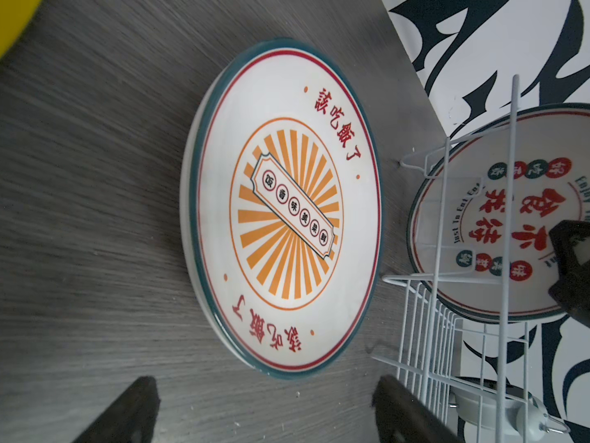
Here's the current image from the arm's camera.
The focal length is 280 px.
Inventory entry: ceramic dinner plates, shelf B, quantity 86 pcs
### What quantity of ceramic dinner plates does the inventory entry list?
86 pcs

### please estimate depth for the red-lettered plate @ (477,214)
A rough figure will do.
0.30 m.

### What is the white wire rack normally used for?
holding or drying dishes

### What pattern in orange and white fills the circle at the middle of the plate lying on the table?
sunburst rays

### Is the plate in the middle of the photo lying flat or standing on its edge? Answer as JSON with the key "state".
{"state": "lying flat"}

### Is the red-lettered plate @ (477,214) on the left or right of the gripper as seen in the photo?
Right.

